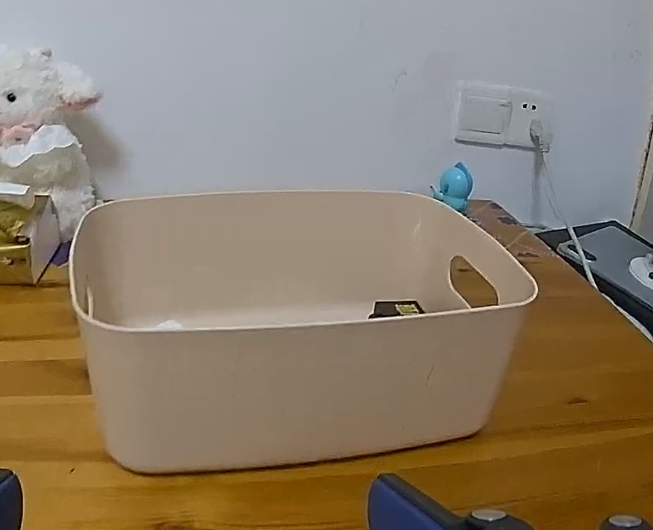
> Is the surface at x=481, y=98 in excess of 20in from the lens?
yes
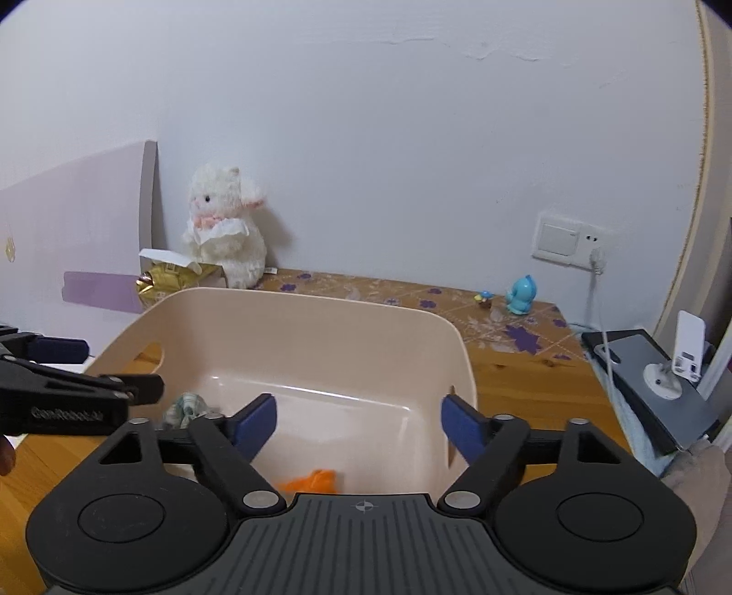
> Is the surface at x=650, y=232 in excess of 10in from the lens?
yes
